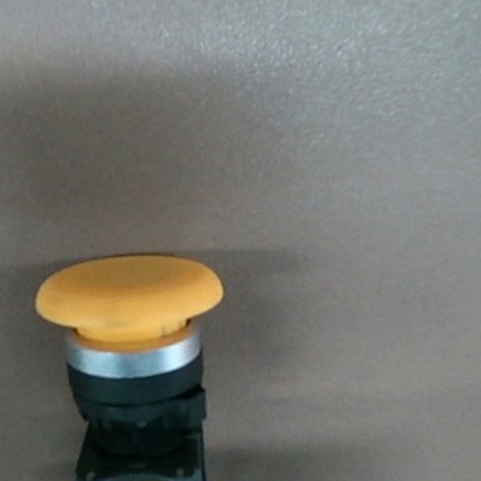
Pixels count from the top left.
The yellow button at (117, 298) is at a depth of 13.4 cm.
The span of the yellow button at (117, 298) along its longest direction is 3.9 cm.
